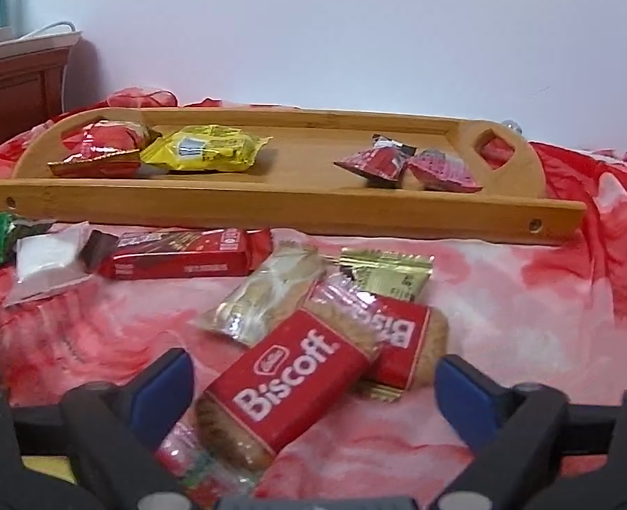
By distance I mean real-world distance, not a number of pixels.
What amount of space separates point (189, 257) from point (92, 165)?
0.127 meters

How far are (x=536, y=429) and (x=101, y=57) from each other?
32.79 inches

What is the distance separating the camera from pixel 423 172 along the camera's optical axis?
11.82 inches

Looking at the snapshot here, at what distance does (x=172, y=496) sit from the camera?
2.37 inches

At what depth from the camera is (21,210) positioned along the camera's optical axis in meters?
0.291

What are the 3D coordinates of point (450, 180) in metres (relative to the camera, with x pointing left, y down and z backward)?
(-0.081, -0.043, -0.296)

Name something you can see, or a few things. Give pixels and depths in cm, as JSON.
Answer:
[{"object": "wooden tray", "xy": [282, 209], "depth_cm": 27.8}, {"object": "Biscoff biscuit", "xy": [285, 392], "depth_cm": 16.2}]

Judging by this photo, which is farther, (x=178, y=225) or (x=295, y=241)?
(x=178, y=225)

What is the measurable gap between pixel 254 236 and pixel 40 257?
0.353 ft

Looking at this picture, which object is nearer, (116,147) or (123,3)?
(116,147)

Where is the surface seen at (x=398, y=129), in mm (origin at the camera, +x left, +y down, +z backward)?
(-84, -124, -495)

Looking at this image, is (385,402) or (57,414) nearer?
(57,414)

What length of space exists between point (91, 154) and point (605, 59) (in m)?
0.623

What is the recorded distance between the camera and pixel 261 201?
0.277m

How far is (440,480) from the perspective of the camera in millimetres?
141

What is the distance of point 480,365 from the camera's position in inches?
7.37

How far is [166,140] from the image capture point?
1.192 feet

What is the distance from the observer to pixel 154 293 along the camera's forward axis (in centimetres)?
22.9
